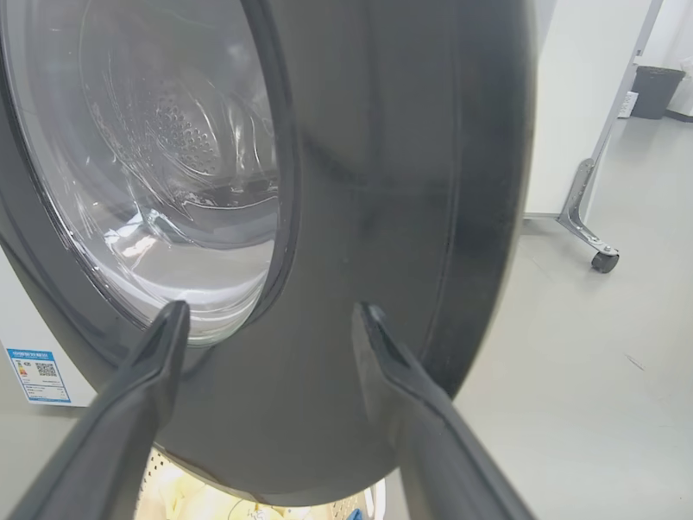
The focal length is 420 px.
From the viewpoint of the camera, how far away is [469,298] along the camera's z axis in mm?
131

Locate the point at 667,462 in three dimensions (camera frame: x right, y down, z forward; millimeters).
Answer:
(463, 295, 698)

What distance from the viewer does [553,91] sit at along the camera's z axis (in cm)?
108.8

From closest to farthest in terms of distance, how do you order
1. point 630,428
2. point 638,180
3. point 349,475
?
point 349,475
point 630,428
point 638,180

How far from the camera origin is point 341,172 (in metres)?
0.137

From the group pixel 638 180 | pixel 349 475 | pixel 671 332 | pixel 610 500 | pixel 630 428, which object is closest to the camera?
pixel 349 475

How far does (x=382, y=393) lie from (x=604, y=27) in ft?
4.018

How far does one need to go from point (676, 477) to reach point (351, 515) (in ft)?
1.706

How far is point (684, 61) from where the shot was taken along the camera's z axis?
3045 mm

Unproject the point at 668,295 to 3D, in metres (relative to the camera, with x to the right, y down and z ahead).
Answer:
(0.733, 0.082, 1.110)

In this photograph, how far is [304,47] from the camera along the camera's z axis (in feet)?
0.415

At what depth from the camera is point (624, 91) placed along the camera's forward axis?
1127 millimetres

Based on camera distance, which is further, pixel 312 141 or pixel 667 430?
pixel 667 430

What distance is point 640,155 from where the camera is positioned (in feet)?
7.194

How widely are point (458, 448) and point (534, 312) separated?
994 mm

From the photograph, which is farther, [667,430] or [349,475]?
[667,430]

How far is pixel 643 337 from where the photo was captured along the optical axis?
0.960 metres

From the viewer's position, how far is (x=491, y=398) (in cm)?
75.6

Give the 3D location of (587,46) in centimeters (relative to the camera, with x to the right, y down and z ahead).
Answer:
(53.8, -48.4, 104.8)

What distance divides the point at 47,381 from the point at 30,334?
0.087 meters

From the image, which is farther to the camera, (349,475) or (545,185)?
(545,185)

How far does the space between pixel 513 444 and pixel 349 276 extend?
0.643 m

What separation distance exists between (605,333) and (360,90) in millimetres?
993
